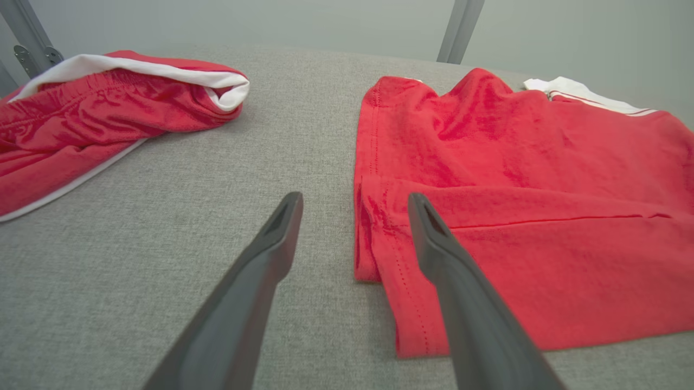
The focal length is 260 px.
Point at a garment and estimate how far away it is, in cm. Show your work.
Pixel: (107, 101)
Edge pixels: (81, 55), (125, 153)
Size in the image = √((125 - 81)² + (153 - 55)²) = 107 px
Physical size ≈ 7.2 cm
Depth = focal length · physical size / size in the image = 260 · 7.2 / 107 = 17.5 cm
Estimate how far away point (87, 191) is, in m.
0.164
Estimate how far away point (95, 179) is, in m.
0.171
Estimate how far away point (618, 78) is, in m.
0.745
